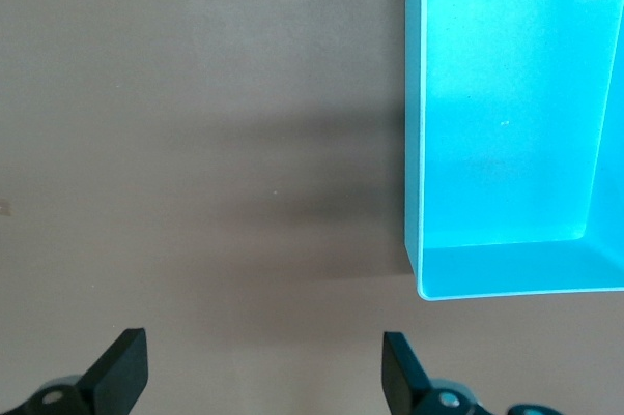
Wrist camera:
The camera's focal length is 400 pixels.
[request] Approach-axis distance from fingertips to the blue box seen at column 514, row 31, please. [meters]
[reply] Around 0.284 meters
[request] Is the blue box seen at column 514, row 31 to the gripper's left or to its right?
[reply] Right
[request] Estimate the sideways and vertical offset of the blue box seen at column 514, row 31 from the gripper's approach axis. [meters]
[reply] Right 0.248 meters / up 0.204 meters
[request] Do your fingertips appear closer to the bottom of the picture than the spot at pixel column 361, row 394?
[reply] No
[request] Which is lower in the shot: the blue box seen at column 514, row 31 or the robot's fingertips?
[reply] The robot's fingertips
